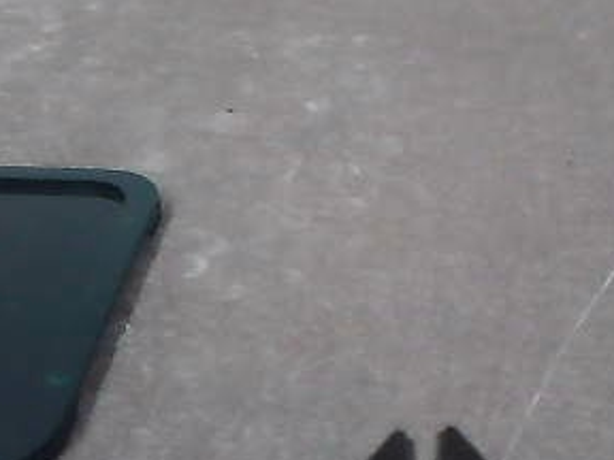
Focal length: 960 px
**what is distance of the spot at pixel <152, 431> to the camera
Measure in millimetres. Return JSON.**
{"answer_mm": 287}

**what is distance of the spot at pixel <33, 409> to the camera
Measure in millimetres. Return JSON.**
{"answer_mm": 287}

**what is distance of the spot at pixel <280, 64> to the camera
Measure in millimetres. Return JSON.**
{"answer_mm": 504}

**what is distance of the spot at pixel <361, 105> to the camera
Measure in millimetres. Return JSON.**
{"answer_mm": 464}

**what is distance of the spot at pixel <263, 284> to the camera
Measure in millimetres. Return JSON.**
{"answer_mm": 345}

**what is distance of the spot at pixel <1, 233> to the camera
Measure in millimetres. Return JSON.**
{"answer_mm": 367}

